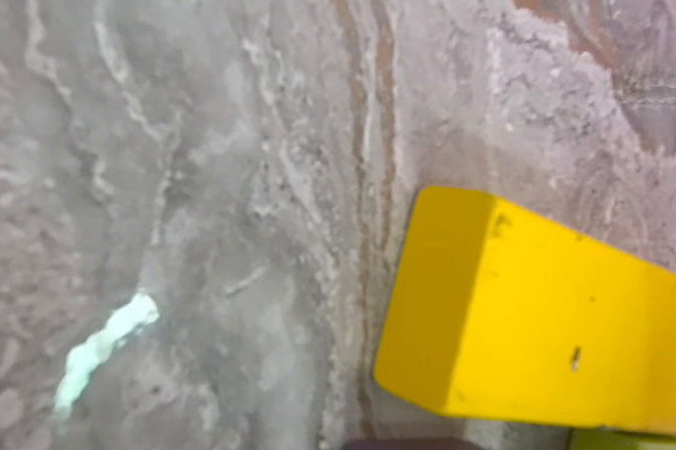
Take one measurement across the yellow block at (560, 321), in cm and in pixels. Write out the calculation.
Real size ≈ 2.8 cm
Opposite edges: (536, 422), (581, 235)
Size in the image = √((581 - 536)² + (422 - 235)²) = 192 px
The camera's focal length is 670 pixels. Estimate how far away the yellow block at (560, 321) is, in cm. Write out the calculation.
Distance from the camera = focal length × real size / size in the image = 670 × 2.8 / 192 = 9.8 cm
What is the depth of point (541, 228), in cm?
10.0
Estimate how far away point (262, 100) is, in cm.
8.6
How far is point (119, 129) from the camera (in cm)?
7.6
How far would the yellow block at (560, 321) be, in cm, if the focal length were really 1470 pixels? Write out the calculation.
Distance from the camera = focal length × real size / size in the image = 1470 × 2.8 / 192 = 21.4 cm
